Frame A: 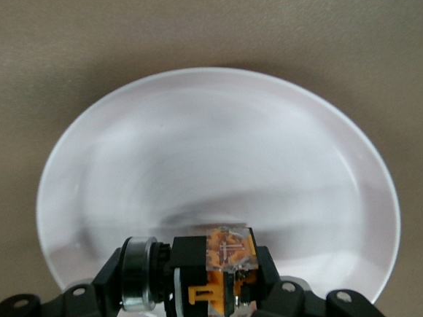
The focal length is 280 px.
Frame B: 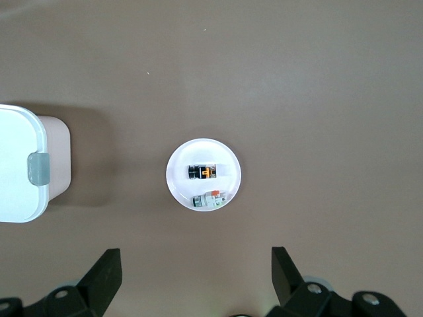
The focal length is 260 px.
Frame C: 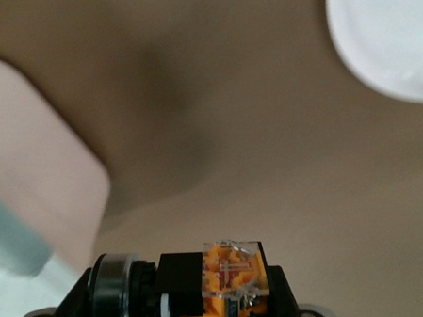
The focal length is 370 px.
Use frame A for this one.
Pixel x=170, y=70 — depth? 134 mm.
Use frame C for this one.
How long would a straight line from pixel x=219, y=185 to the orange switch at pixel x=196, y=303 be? 269 mm.
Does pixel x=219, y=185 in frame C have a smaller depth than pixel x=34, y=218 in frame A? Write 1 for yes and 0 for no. 0
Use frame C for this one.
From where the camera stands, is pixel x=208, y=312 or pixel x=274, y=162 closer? Pixel x=208, y=312.
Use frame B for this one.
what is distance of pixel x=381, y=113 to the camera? 609 mm.
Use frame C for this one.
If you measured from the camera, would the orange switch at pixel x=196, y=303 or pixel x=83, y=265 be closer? The orange switch at pixel x=196, y=303.
